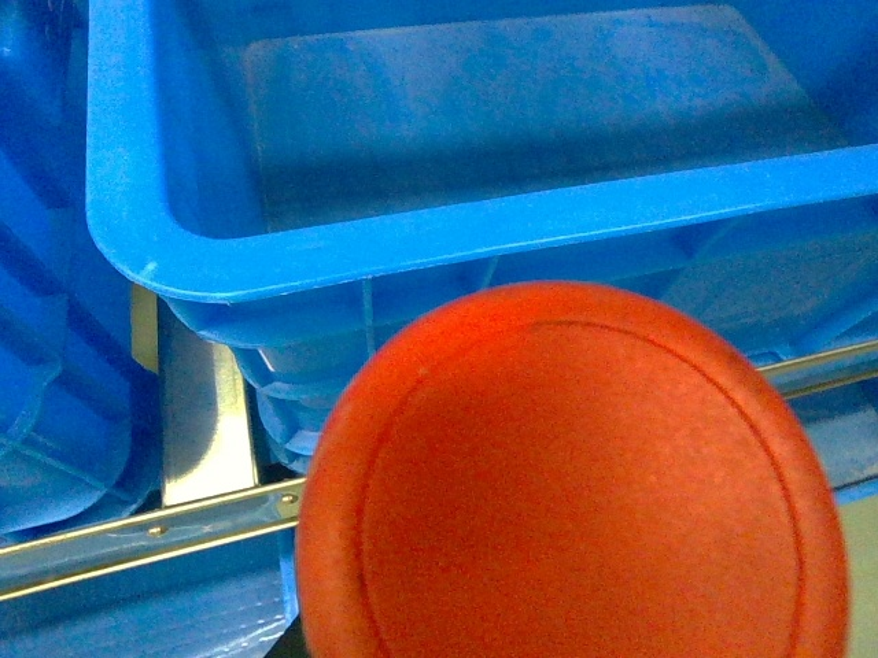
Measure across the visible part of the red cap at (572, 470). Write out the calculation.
Real size ≈ 6.7 cm
Edges: (312, 470), (821, 470)
Size in pixels = 821 - 312 = 509 px
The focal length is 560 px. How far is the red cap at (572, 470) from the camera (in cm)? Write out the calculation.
Depth = focal length * real size / size in pixels = 560 * 6.7 / 509 = 7.4 cm
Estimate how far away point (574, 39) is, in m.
0.42
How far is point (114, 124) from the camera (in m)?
0.12
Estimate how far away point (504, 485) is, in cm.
7.2
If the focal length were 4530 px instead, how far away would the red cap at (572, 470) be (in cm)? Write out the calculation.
Depth = focal length * real size / size in pixels = 4530 * 6.7 / 509 = 59.6 cm
